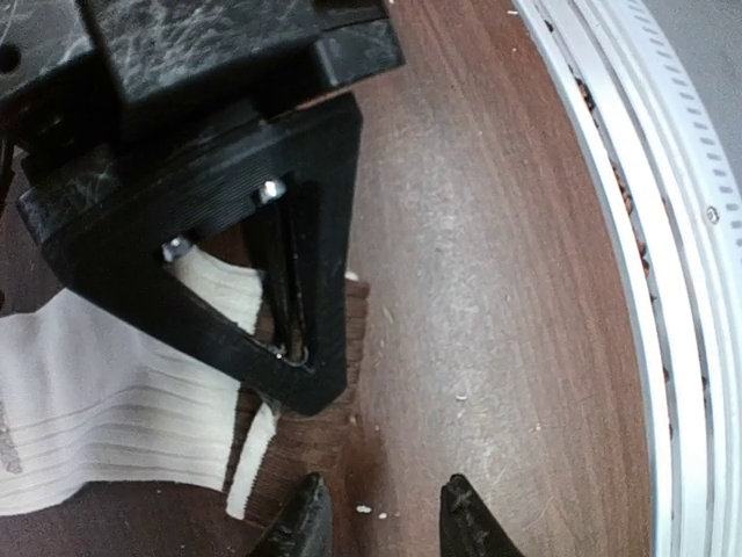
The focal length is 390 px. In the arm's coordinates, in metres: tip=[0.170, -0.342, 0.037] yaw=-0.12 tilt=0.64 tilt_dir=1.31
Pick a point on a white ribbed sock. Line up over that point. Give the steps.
White ribbed sock: at (104, 405)
Spot straight below the gripper: (375, 466)
Error right in the image ≈ -0.096 m
Error up in the image ≈ 0.015 m
Image right, in the arm's axes = (cos(yaw), sin(yaw)) = (cos(-0.12), sin(-0.12)) = (0.993, -0.120)
Image up, in the arm's axes = (-sin(yaw), cos(yaw)) = (0.120, 0.993)
Move = error right × image right + error up × image up = -0.096 × (0.993, -0.120) + 0.015 × (0.120, 0.993) = (-0.094, 0.026) m
Goal = tip + move = (0.170, -0.342) + (-0.094, 0.026) = (0.076, -0.316) m
Distance to move = √((-0.094)² + 0.026²) = 0.098 m
Lined up to begin with (within 0.02 m)? 0.098 ≥ 0.02, so no
